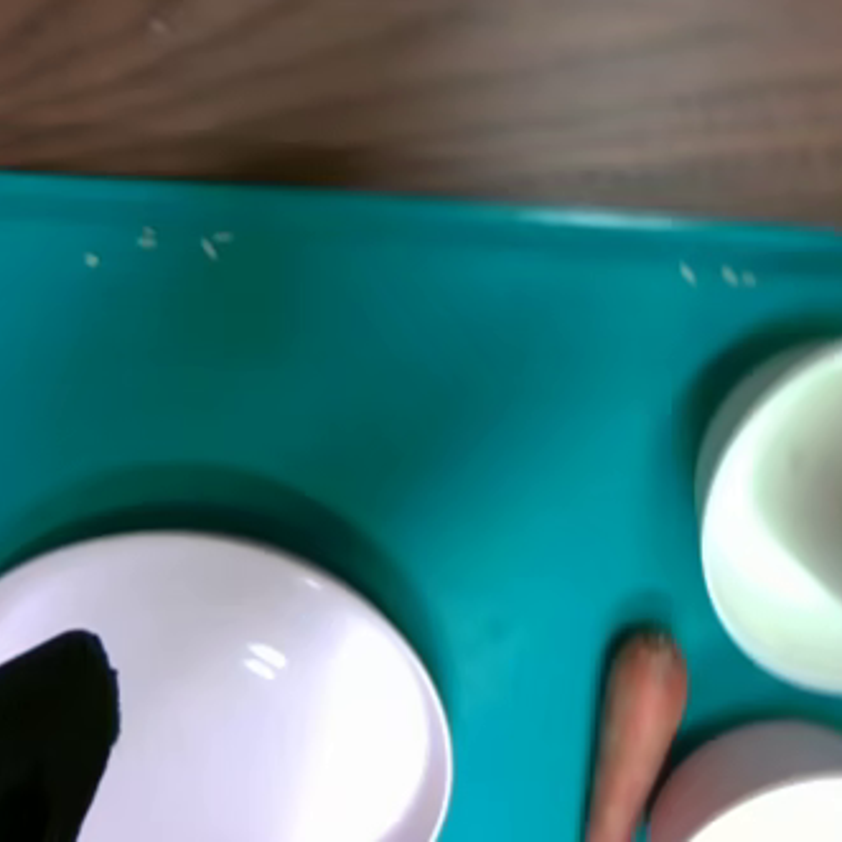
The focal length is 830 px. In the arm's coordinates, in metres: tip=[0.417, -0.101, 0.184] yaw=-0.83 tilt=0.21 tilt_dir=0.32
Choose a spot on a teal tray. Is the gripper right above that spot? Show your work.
Teal tray: pixel (398, 387)
Where the gripper would land: (460, 344)
Error right in the picture: about -0.021 m
Error up in the picture: about -0.014 m
Picture right, in the arm's axes = (cos(yaw), sin(yaw)) = (cos(-0.83), sin(-0.83)) = (0.675, -0.738)
Picture up, in the arm's axes = (-sin(yaw), cos(yaw)) = (0.738, 0.675)
Move = error right * picture right + error up * picture up = -0.021 * (0.675, -0.738) + (-0.014) * (0.738, 0.675) = (-0.025, 0.006) m
Goal = tip + move = (0.417, -0.101) + (-0.025, 0.006) = (0.392, -0.095) m
Length of the move = sqrt((-0.025)^2 + 0.006^2) = 0.026 m
Lined up (within 0.02 m)? 0.026 >= 0.02, so no
